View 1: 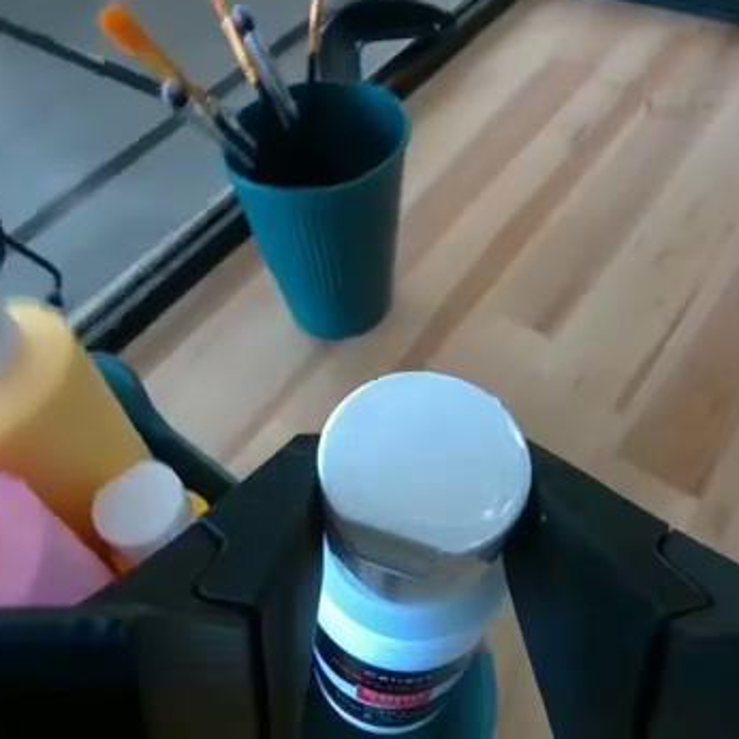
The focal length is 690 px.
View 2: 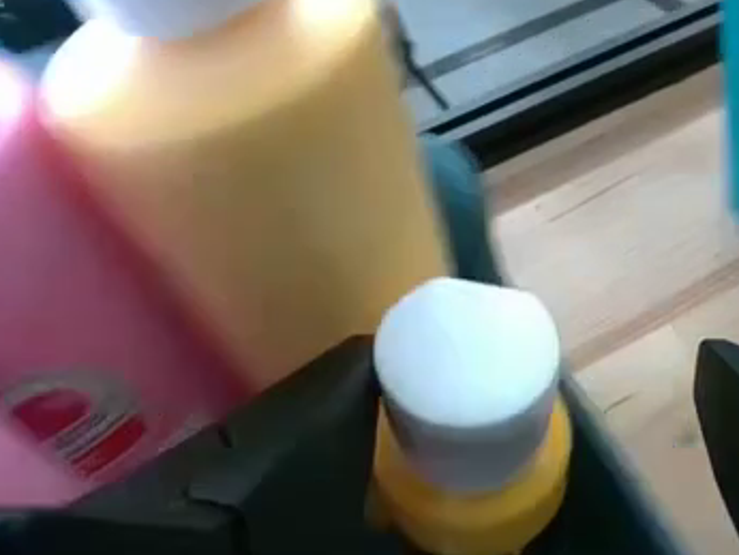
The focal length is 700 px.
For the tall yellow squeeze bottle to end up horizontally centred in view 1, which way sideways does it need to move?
Right
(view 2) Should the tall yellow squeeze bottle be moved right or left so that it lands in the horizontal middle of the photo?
Right
